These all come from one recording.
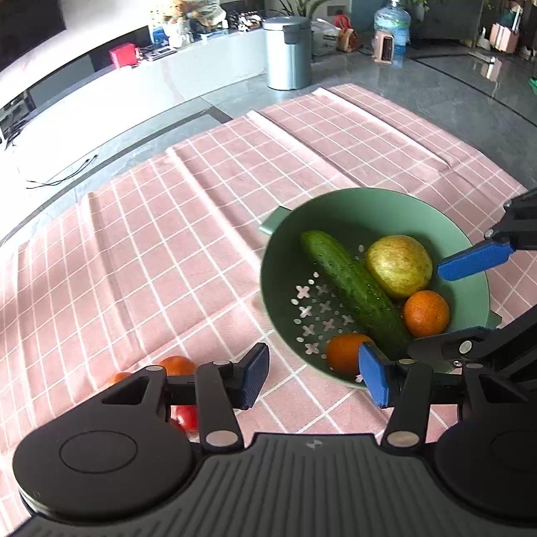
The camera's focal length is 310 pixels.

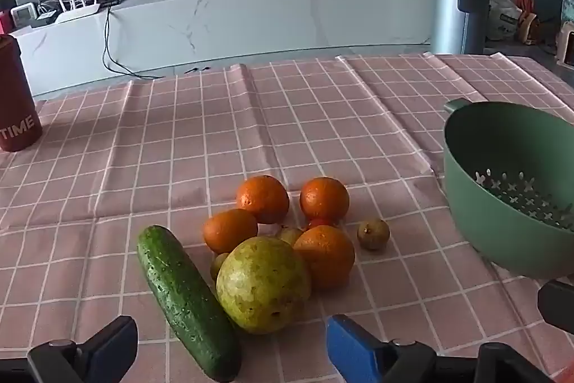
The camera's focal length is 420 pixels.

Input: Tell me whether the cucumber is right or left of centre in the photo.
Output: Left.
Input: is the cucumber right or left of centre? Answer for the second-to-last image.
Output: Right.
